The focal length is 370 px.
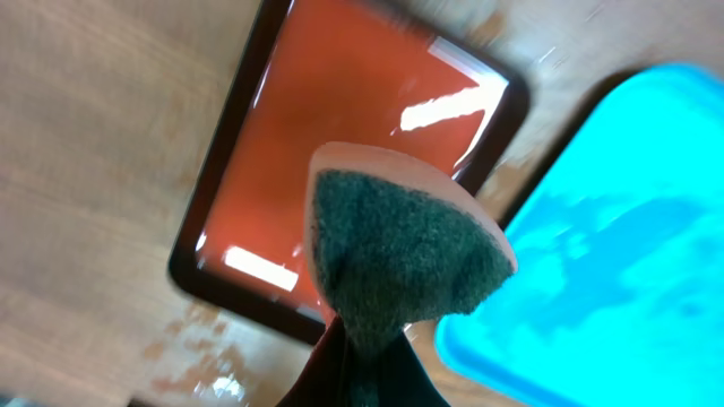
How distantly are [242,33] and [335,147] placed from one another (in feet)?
0.35

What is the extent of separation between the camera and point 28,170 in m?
0.31

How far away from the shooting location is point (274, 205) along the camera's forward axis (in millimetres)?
306

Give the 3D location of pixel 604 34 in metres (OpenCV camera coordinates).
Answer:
(0.173, -0.122, 0.260)

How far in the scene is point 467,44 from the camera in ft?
0.87

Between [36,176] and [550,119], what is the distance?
423 mm

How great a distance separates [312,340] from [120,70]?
28.0cm

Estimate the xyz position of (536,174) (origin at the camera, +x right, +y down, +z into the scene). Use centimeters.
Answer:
(14.0, -2.4, 29.5)

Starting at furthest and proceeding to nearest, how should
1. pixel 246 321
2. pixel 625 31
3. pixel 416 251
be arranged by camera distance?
1. pixel 246 321
2. pixel 625 31
3. pixel 416 251

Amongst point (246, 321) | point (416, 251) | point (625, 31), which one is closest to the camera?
point (416, 251)

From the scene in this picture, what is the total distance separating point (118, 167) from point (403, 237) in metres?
0.31

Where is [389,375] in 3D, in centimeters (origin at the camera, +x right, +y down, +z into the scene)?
(0.5, 3.0, 6.4)

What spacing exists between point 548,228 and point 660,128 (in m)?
0.11

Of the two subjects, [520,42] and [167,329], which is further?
[167,329]

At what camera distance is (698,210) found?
0.30 meters

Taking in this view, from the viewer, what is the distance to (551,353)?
351 mm

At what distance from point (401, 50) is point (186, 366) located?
0.36 metres

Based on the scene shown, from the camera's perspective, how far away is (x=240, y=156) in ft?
0.95

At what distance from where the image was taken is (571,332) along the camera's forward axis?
0.34m

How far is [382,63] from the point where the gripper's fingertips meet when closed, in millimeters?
219

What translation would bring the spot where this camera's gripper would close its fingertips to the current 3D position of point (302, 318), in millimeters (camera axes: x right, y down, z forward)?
(-56, 73, 248)

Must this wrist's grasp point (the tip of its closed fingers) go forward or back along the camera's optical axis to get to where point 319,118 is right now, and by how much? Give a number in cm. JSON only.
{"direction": "forward", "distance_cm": 18.6}

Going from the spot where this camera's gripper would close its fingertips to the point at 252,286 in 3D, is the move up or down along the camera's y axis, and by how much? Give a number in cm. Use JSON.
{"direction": "down", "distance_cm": 4.0}

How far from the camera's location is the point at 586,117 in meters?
0.28

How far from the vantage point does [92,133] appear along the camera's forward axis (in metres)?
0.29

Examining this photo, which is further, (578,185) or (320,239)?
(578,185)

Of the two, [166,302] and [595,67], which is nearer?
[595,67]
